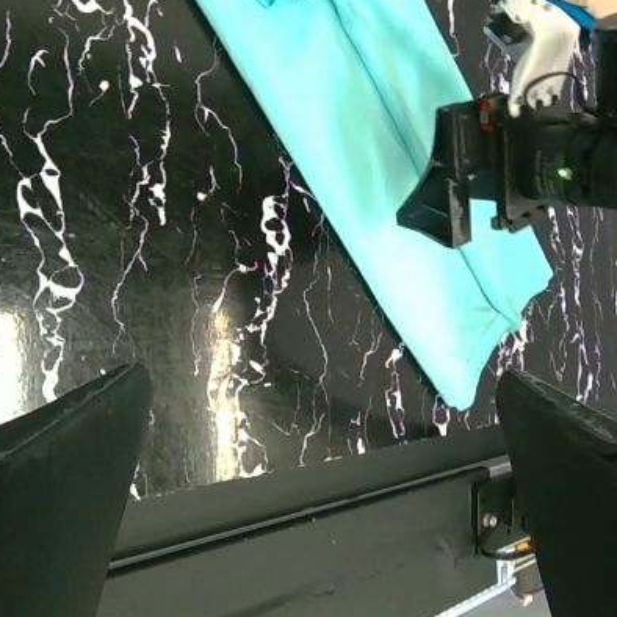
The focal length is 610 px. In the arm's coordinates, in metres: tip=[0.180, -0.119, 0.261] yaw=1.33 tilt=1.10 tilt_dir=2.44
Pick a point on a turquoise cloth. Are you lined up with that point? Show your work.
Turquoise cloth: at (317, 11)
Where the gripper would land if lowered straight down: (31, 351)
Error right in the image ≈ 0.192 m
Error up in the image ≈ 0.261 m
Image right, in the arm's axes = (cos(yaw), sin(yaw)) = (cos(1.33), sin(1.33)) = (0.238, 0.971)
Image up, in the arm's axes = (-sin(yaw), cos(yaw)) = (-0.971, 0.238)
Move = error right × image right + error up × image up = 0.192 × (0.238, 0.971) + 0.261 × (-0.971, 0.238) = (-0.208, 0.249) m
Goal = tip + move = (0.180, -0.119) + (-0.208, 0.249) = (-0.028, 0.130) m
Length of the move = √((-0.208)² + 0.249²) = 0.324 m
Lined up (within 0.02 m)? 0.324 ≥ 0.02, so no
